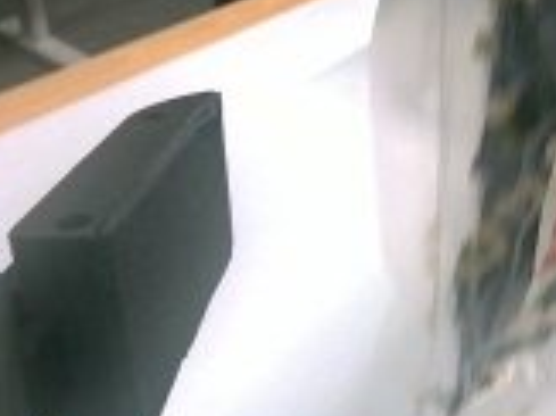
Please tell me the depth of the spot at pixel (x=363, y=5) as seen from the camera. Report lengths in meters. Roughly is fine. 0.63 m
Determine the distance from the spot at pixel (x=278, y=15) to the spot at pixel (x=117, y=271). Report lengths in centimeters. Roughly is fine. 56 cm
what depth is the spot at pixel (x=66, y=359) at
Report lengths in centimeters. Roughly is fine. 8 cm
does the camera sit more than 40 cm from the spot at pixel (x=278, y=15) yes
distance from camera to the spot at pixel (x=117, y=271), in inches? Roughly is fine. 3 in
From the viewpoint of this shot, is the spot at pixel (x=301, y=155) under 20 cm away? no
